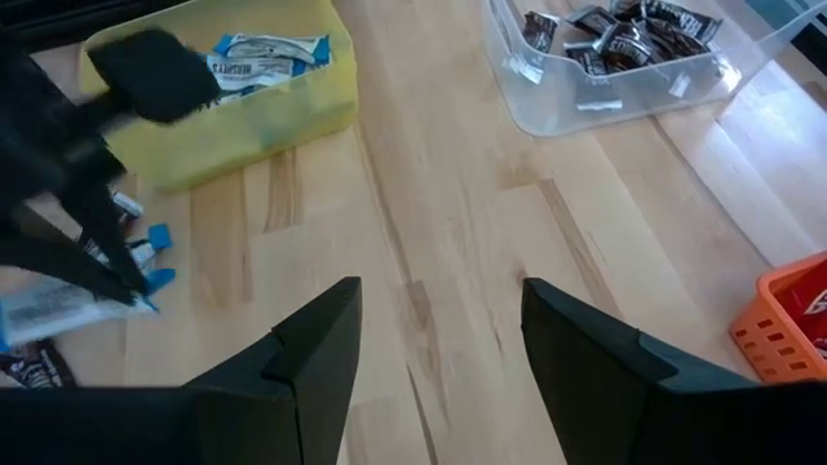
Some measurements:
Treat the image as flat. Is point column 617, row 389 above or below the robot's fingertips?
In the image, point column 617, row 389 is below the robot's fingertips.
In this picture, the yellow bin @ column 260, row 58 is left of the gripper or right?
From what I can see, left.
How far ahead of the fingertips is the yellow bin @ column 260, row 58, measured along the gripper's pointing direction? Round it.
It's 0.27 meters.
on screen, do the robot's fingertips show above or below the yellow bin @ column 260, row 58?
The robot's fingertips appear below the yellow bin @ column 260, row 58 in the image.
